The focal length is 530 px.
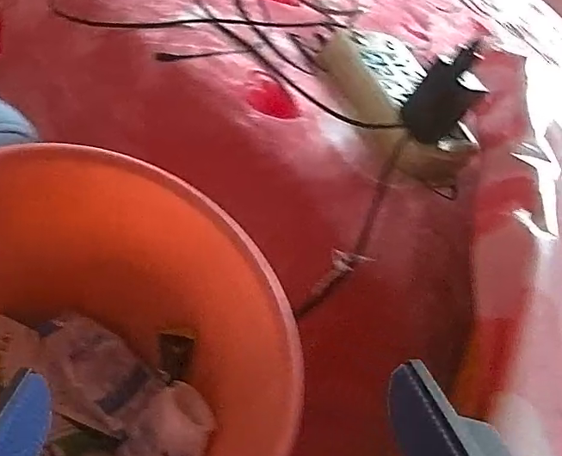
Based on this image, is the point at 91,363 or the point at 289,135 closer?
the point at 91,363

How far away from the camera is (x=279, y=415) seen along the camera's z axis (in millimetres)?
224

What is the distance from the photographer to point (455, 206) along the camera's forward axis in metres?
0.424

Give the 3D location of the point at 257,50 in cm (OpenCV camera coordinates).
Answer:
(-1.8, -15.2, 43.6)

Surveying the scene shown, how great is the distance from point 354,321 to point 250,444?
0.111m

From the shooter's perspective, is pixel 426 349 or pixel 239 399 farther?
pixel 426 349

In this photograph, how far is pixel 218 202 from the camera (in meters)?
0.351

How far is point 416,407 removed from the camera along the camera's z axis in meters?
0.100

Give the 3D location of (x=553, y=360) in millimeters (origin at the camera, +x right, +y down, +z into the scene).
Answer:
(108, 51, 183)

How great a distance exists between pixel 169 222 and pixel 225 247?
0.035m

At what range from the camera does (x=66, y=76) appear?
39.4 cm

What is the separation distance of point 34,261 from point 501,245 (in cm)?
25.9

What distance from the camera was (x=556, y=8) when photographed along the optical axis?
2272 mm

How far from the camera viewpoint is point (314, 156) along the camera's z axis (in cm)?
36.9

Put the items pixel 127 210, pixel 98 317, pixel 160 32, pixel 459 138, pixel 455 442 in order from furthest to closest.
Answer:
pixel 459 138 > pixel 160 32 > pixel 98 317 > pixel 127 210 > pixel 455 442

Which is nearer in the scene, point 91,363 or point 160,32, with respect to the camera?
point 91,363

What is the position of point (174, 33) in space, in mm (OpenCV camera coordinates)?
(-84, -159, 404)

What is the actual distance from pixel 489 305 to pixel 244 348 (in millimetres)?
128

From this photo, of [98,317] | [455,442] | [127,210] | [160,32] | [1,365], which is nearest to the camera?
[455,442]

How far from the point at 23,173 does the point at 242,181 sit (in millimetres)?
149

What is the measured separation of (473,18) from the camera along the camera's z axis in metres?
0.831

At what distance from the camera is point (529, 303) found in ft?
0.623

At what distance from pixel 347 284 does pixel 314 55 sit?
10.50 inches
